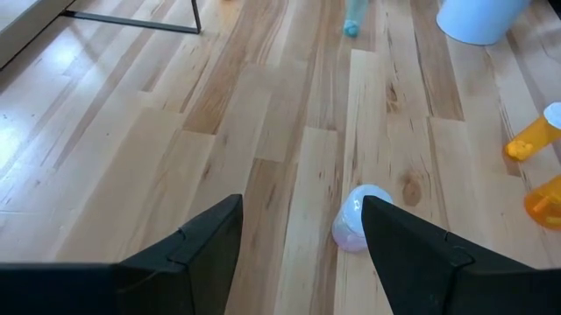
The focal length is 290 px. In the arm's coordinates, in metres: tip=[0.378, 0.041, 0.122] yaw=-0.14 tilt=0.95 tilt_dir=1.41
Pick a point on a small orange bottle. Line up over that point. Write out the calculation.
Small orange bottle: pixel (542, 200)
Spot straight below the gripper: (292, 282)
Offset right in the image ≈ 0.222 m
Offset up in the image ≈ 0.063 m
Image right, in the arm's axes = (cos(yaw), sin(yaw)) = (cos(-0.14), sin(-0.14)) = (0.990, -0.140)
Image up, in the arm's axes = (-sin(yaw), cos(yaw)) = (0.140, 0.990)
Move = offset right × image right + offset up × image up = 0.222 × (0.990, -0.140) + 0.063 × (0.140, 0.990) = (0.229, 0.031) m
Target = tip + move = (0.378, 0.041) + (0.229, 0.031) = (0.607, 0.072) m
Distance to move = √(0.229² + 0.031²) = 0.231 m
Lined up to begin with (within 0.02 m)? 0.231 ≥ 0.02, so no
